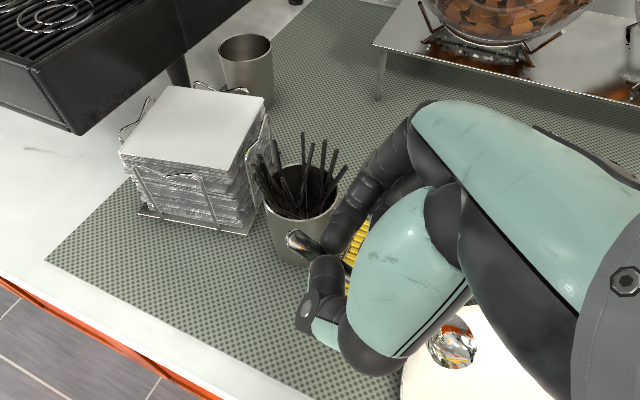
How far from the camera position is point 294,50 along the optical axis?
67.0 centimetres

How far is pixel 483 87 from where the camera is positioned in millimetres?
602

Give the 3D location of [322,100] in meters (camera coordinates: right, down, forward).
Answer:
(0.004, -0.153, 0.582)

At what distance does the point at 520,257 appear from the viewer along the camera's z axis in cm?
6.4

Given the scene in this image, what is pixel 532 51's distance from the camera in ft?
1.509

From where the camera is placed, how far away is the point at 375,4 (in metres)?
0.778

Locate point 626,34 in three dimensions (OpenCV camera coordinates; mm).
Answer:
(417, -225, 517)

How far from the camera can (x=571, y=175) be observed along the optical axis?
0.069 meters

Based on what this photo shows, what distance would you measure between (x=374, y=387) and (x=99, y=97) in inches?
15.26

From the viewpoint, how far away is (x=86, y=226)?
0.438m

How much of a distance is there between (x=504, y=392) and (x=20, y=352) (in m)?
1.492

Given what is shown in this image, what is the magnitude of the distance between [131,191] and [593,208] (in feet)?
1.622

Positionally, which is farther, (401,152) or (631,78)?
(631,78)

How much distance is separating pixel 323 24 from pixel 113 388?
1204mm

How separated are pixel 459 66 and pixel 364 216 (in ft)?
1.236

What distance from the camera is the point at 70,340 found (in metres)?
1.261

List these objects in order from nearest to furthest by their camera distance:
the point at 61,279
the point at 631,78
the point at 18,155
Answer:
the point at 61,279 → the point at 631,78 → the point at 18,155

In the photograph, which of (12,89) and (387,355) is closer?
(387,355)

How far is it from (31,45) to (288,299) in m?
0.340

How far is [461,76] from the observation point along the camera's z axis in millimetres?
621

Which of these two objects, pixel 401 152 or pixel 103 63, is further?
pixel 103 63

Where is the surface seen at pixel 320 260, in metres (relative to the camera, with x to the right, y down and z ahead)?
(0.000, 0.026, 0.160)

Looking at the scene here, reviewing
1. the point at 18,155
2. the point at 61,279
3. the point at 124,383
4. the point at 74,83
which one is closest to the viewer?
the point at 74,83
